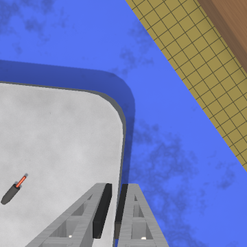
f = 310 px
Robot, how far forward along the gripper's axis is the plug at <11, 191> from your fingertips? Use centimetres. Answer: 26
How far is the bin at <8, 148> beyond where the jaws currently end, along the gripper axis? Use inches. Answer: 11
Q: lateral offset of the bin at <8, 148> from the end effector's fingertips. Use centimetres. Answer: left 16
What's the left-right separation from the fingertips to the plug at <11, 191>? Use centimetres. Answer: left 16
